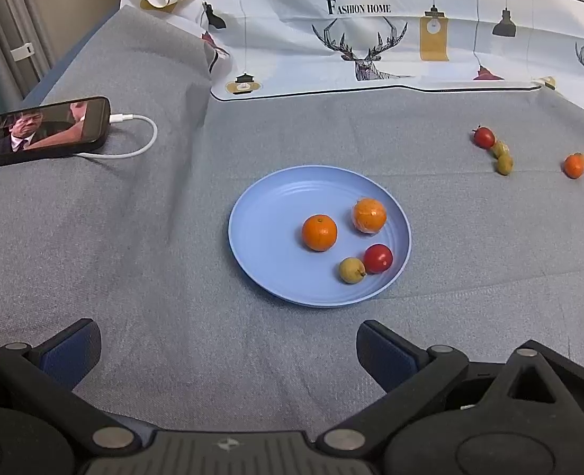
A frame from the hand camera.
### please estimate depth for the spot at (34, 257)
236 mm

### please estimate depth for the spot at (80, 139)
297 mm

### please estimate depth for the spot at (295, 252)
421 mm

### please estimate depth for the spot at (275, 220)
445 mm

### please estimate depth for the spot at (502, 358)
345 mm

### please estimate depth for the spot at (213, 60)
534 mm

